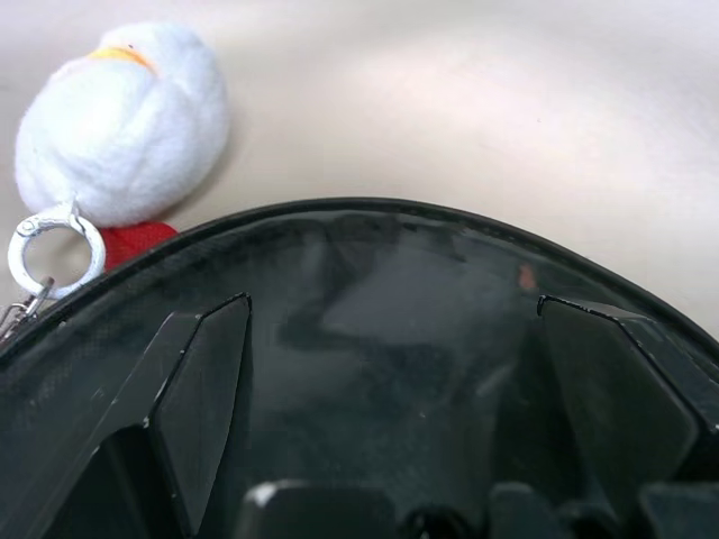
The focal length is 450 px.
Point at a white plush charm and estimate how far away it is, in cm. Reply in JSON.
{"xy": [124, 131], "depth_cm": 11.8}
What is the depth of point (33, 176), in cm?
12.0
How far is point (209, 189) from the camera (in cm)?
15.1
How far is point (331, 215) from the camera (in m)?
0.12
